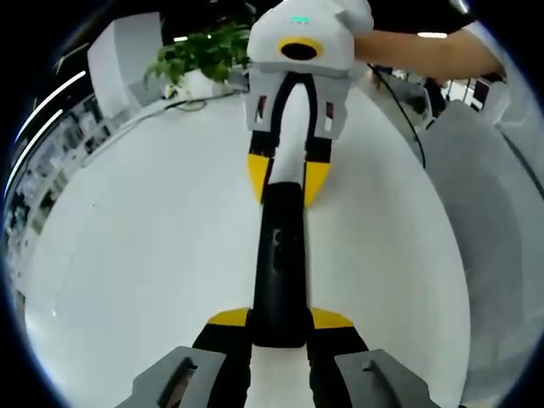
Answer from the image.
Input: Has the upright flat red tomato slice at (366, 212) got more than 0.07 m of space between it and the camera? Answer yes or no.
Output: I don't see the upright flat red tomato slice anywhere in the frame.
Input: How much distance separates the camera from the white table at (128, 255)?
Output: 0.154 m.
